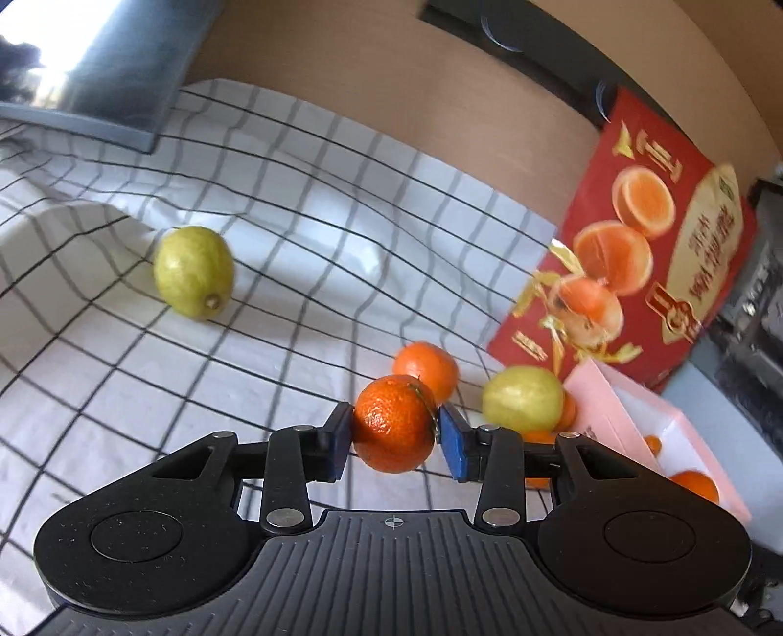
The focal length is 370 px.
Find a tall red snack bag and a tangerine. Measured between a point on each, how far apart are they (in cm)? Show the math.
Tall red snack bag: at (645, 257), depth ≈ 30.8 cm
Tangerine: at (392, 429), depth ≈ 13.8 cm
Gap across the image ≈ 28.3 cm
Depth gap = 30.8 − 13.8 = 17.0 cm
Distance = √(gap across the image² + depth gap²) = √(28.3² + 17.0²) = 33.0 cm
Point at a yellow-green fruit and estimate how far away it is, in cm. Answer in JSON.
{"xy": [194, 263], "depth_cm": 19.9}
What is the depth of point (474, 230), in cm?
39.4
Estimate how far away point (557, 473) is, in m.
0.084
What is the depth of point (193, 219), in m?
0.277
